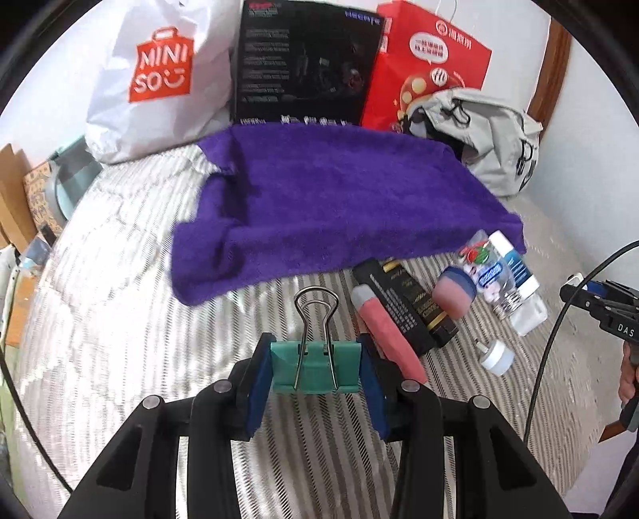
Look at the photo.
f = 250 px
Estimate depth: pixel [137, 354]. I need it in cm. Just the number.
12.4
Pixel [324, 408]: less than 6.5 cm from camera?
No
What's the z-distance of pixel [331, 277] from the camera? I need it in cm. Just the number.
18.2
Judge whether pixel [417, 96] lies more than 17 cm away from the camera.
Yes
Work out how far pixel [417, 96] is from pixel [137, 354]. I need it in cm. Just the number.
48.2
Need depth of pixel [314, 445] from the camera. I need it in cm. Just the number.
11.1
